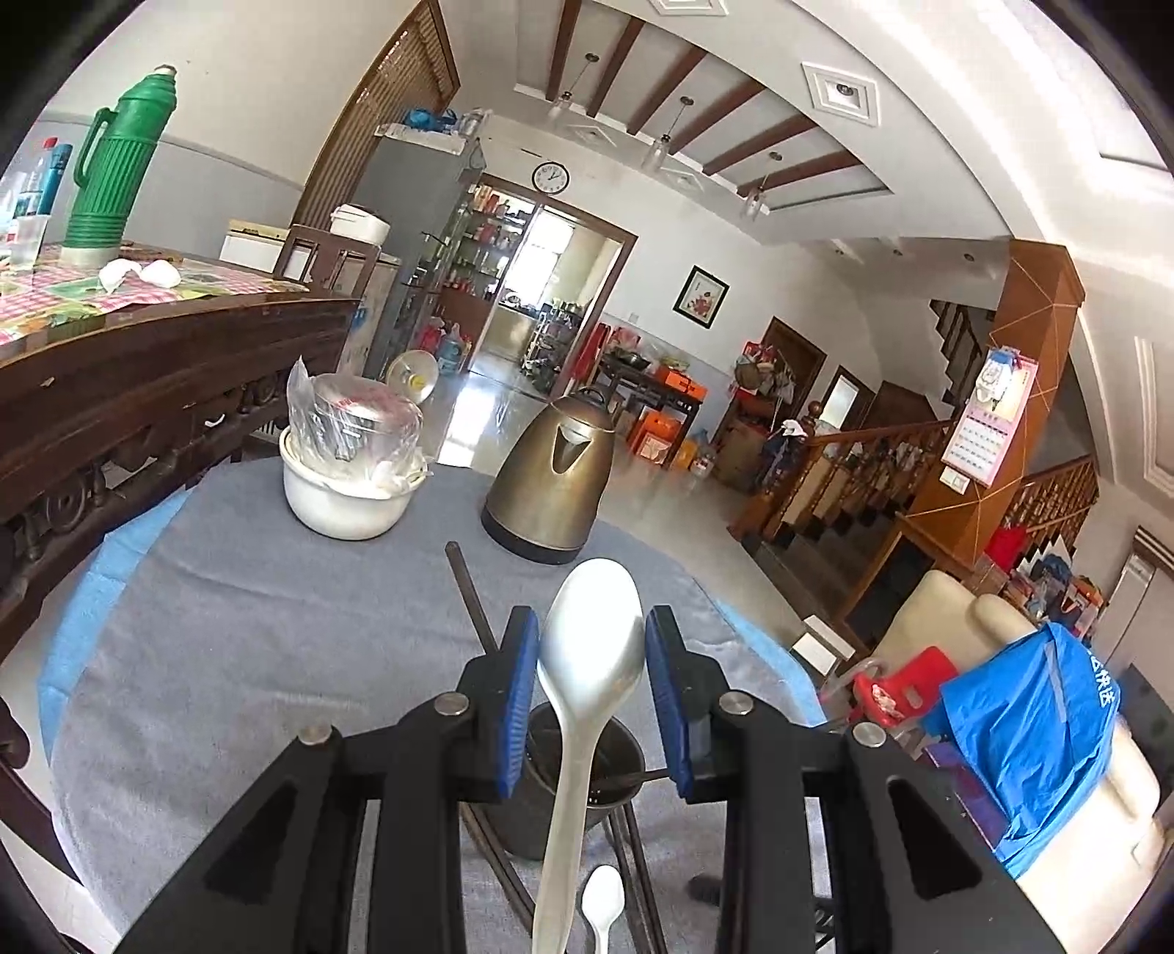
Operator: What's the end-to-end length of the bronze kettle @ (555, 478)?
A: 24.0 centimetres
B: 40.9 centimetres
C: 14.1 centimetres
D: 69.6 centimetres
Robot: A
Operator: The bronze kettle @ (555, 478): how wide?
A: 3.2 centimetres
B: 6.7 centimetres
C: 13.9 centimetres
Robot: C
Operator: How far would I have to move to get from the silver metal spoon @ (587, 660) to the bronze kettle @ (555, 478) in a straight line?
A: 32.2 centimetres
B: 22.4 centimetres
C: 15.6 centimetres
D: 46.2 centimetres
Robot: D
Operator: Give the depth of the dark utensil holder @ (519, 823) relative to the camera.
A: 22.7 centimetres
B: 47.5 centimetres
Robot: A
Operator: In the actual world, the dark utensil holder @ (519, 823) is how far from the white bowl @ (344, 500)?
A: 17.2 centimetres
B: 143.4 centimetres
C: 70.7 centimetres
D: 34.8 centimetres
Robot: D
